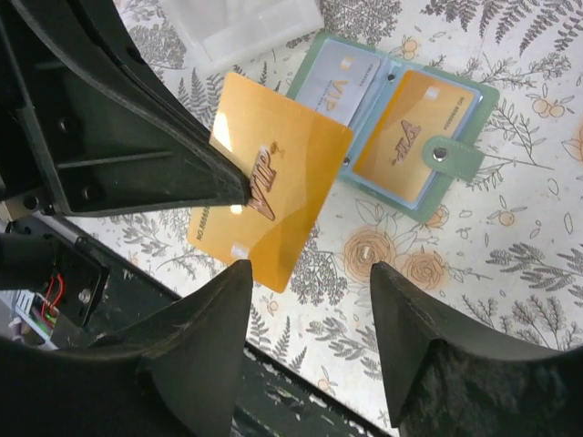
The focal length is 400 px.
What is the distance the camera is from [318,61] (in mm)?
326

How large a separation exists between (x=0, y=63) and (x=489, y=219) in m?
0.268

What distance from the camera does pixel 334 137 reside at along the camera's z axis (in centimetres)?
14.7

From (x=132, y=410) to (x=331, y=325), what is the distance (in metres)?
0.255

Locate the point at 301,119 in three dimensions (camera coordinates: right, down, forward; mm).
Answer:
(4, -37, 148)

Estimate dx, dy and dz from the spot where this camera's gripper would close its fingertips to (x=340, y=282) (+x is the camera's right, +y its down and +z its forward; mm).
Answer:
(30, 29, 152)

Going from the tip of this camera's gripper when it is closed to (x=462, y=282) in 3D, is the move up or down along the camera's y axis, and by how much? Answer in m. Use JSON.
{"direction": "down", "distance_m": 0.023}

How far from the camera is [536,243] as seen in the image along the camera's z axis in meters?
0.240

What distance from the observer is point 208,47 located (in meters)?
0.345

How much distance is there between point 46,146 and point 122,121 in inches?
1.22

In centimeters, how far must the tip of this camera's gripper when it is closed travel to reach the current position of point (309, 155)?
4.5

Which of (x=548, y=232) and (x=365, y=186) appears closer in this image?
(x=548, y=232)

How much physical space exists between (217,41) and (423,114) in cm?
18.6

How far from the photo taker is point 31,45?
0.154m

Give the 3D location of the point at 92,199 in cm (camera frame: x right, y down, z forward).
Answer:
(-8.8, -0.8, 17.9)

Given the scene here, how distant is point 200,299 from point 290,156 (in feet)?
0.239

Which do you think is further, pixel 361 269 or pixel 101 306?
pixel 101 306

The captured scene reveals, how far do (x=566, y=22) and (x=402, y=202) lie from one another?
6.23 inches

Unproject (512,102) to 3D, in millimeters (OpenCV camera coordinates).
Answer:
(149, -79, 258)

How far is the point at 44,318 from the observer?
474mm

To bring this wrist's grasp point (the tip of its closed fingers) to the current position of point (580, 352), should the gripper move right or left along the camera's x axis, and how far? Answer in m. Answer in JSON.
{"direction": "right", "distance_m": 0.020}

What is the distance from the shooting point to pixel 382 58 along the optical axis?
0.299 meters

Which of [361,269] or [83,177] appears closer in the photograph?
[83,177]

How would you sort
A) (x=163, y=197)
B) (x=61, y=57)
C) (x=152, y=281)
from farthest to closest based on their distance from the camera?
1. (x=152, y=281)
2. (x=163, y=197)
3. (x=61, y=57)

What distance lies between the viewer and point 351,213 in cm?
30.4

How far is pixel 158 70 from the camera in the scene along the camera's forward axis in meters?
0.437

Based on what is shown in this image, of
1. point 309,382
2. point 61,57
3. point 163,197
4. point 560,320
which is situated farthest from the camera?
point 309,382
